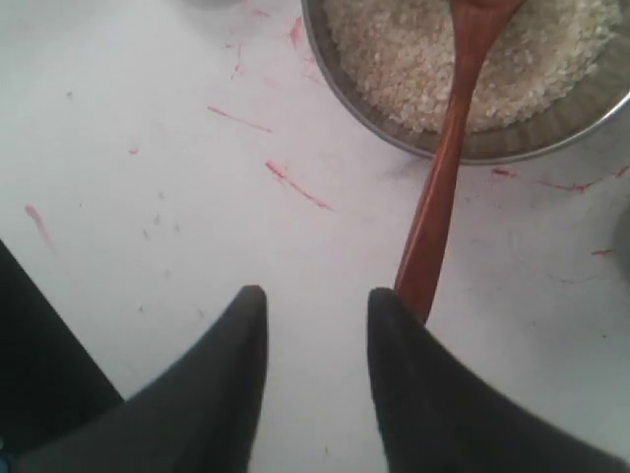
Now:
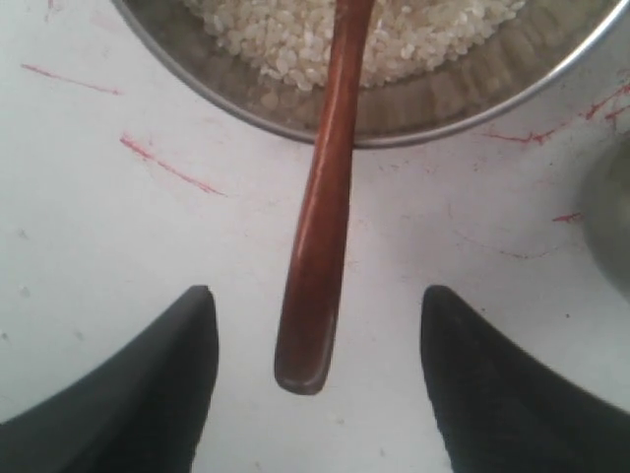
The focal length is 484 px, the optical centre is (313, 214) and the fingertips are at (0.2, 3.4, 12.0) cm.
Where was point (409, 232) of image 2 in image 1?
[476, 252]
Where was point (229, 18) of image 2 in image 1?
[374, 83]
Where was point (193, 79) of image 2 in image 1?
[351, 106]
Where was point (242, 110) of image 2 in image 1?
[379, 130]
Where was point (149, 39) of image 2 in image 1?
[331, 82]
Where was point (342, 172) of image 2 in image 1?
[448, 175]
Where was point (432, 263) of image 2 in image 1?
[494, 279]
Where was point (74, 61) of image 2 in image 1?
[245, 107]
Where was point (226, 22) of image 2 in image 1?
[372, 85]
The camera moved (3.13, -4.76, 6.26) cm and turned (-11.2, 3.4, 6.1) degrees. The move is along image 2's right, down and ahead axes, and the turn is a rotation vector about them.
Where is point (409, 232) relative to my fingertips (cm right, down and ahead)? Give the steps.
In image 1: (476, 252)
Lens distortion: small
With the camera's turn undone = (476, 252) rotated by (11.2, -3.4, -6.1) degrees = (444, 141)
Parallax in y = 141 - 232 = -91 px
Pixels from centre = 141 - 214 = -73 px
Depth = (focal length * move down - pixels from centre * move ahead) / parallax = (484 * (-4.76) - (-73) * 6.26) / (-91) = (-2303.84 - (-456.98)) / (-91) = -1846.86 / (-91) = 20.3 cm
Right of the camera = (x - centre x) * depth / focal length = (409 - 313) * 20.3 / 484 = 4.0 cm
Down from the camera = (y - centre y) * depth / focal length = (232 - 214) * 20.3 / 484 = 0.8 cm
Offset = (right, down, depth) - fingertips = (4.0, 0.8, 20.3) - (0.2, 3.4, 12.0) = (3.8, -2.6, 8.3) cm
Between the fingers? no
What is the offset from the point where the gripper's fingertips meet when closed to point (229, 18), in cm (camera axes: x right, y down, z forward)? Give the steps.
In image 1: (374, 83)
Lens distortion: small
With the camera's turn undone = (374, 83) rotated by (11.2, -3.4, -6.1) degrees = (328, -29)
Parallax in x = 328 - 229 = 99 px
Pixels from centre = 328 - 313 = 15 px
Depth = (focal length * move right - pixels from centre * move ahead) / parallax = (484 * 3.13 - 15 * 6.26) / 99 = (1514.92 - 93.9) / 99 = 1421.02 / 99 = 14.4 cm
Right of the camera = (x - centre x) * depth / focal length = (229 - 313) * 14.4 / 484 = -2.5 cm
Down from the camera = (y - centre y) * depth / focal length = (18 - 214) * 14.4 / 484 = -5.8 cm
Offset = (right, down, depth) - fingertips = (-2.5, -5.8, 14.4) - (0.2, 3.4, 12.0) = (-2.7, -9.2, 2.4) cm
Between the fingers? no
